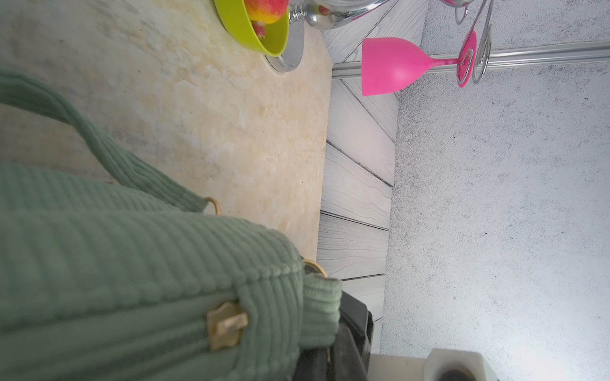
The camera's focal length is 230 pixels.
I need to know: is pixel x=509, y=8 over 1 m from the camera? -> no
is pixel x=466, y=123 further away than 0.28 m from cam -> yes
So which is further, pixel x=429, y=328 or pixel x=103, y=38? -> pixel x=429, y=328
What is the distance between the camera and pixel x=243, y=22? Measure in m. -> approx. 0.247 m
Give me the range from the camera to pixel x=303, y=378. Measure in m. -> approx. 0.062 m
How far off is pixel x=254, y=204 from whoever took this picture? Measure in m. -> approx. 0.368 m
